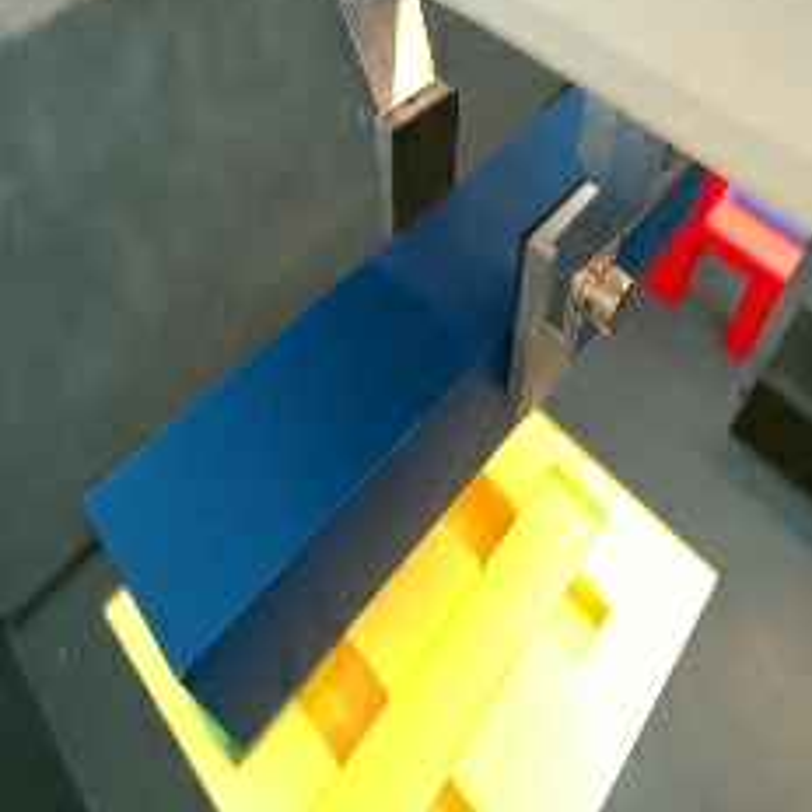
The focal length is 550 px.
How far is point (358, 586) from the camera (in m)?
0.14
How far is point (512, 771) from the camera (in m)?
0.25
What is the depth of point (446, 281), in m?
0.15
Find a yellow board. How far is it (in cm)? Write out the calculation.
Position in the image: (488, 705)
Edges: (208, 787), (713, 571)
Size in the image = √((713 − 208)² + (787 − 571)²) = 549 px
Actual size ≈ 26.4 cm
Distance from the camera = focal length × actual size / size in the image = 550 × 26.4 / 549 = 26.4 cm
